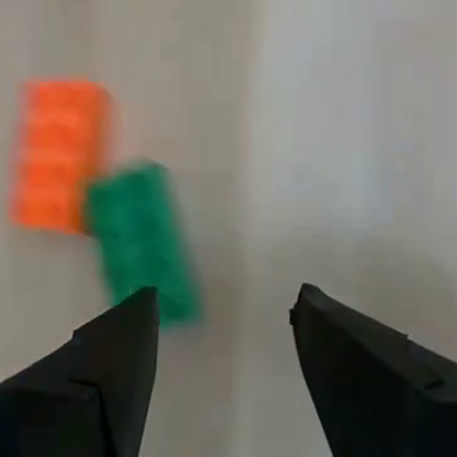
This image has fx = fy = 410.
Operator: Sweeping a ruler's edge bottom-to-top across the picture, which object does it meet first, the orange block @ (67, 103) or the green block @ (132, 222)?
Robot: The green block.
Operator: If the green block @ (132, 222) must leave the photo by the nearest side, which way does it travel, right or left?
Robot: Left.
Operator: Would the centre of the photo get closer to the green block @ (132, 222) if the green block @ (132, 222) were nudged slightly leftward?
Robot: No.
